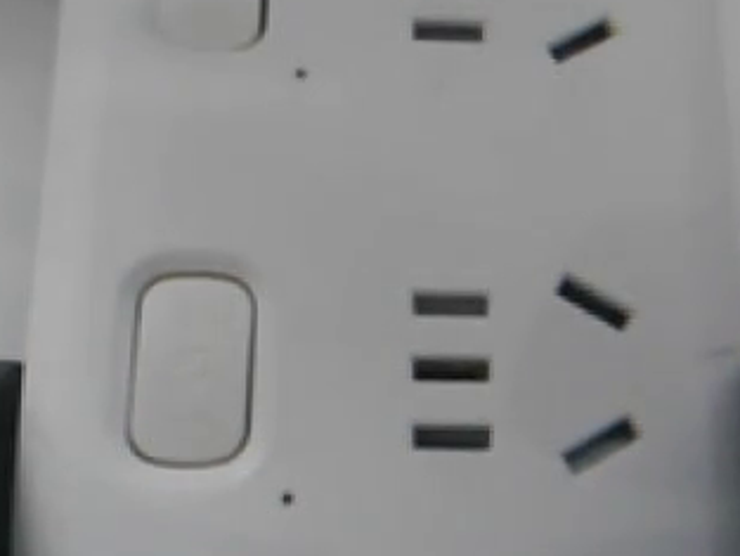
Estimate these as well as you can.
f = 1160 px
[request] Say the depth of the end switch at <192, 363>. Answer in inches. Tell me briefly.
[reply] 4.3in from the camera.
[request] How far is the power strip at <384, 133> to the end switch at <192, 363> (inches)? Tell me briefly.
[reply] Somewhere around 1.1in.
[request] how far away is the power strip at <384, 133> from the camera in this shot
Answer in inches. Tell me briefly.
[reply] I'd say 4.5in.
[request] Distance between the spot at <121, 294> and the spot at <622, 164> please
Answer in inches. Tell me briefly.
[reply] approx 2.0in
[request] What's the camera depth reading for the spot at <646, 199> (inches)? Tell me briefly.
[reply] 4.5in from the camera.
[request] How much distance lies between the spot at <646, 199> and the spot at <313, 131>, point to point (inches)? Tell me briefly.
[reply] approx 1.3in
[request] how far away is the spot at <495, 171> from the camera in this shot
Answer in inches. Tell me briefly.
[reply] I'd say 4.4in.
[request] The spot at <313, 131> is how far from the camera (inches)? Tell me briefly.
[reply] About 4.4in from the camera.
